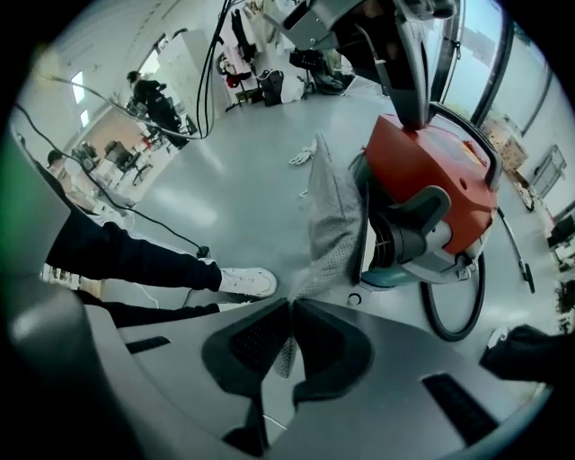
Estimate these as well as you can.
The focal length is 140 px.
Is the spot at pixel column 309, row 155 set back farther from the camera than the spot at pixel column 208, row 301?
yep

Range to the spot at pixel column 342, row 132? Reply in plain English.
The spot at pixel column 342, row 132 appears at a camera distance of 80 centimetres.

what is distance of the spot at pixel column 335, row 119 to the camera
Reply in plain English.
The distance between the lens and the spot at pixel column 335, row 119 is 90 centimetres.

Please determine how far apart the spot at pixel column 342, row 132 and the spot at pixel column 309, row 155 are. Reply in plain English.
Measured point to point, the spot at pixel column 342, row 132 and the spot at pixel column 309, row 155 are 38 centimetres apart.

